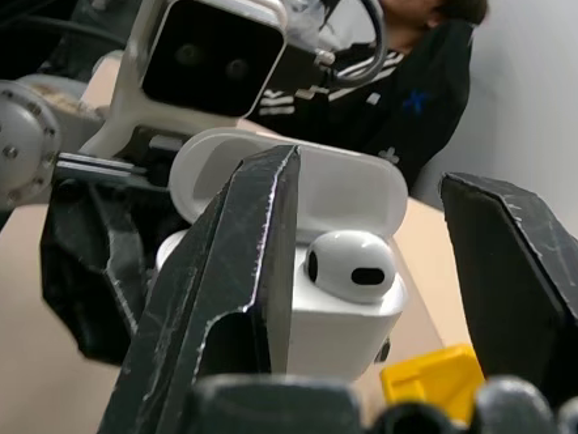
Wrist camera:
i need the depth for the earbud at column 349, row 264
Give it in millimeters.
Approximately 107 millimeters.
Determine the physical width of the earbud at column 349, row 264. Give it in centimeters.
Approximately 1.8 centimeters.
